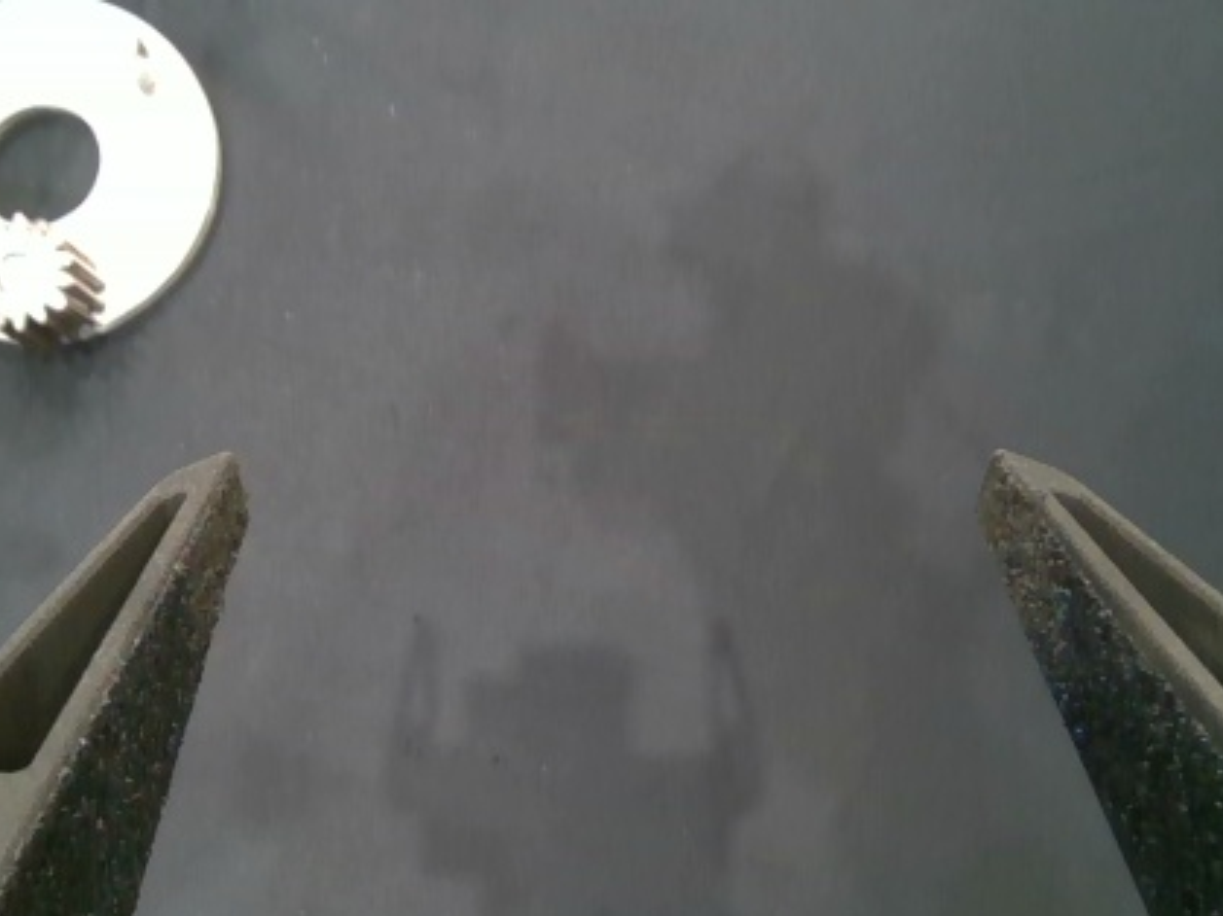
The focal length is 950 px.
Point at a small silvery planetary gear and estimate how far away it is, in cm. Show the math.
Position in the image: (33, 293)
Endpoints: (8, 334), (70, 245)
Size in pixels = √((70 − 8)² + (334 − 245)²) = 108 px
Actual size ≈ 3.9 cm
Depth = focal length × actual size / size in pixels = 950 × 3.9 / 108 = 34.3 cm
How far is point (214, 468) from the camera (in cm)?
11.8
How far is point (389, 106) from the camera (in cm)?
36.5
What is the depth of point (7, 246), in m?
0.341
